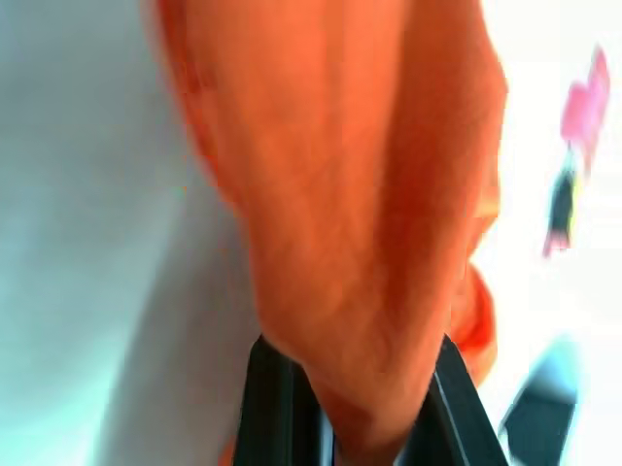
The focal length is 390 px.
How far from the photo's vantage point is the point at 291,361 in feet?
0.199

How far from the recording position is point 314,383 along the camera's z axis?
0.199 ft

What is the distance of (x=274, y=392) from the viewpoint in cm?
5.8

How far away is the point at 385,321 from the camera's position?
5.9cm

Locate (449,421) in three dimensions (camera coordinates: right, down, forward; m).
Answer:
(0.021, 0.028, 0.057)

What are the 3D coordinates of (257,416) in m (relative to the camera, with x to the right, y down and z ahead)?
(-0.007, 0.028, 0.057)

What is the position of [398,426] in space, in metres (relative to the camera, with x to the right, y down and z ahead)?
(0.015, 0.030, 0.059)

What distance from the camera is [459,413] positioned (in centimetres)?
5.8

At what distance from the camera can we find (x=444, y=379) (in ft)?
0.201

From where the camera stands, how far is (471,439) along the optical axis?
0.055 meters

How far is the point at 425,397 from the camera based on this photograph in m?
0.060

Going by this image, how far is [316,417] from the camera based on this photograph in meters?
0.058
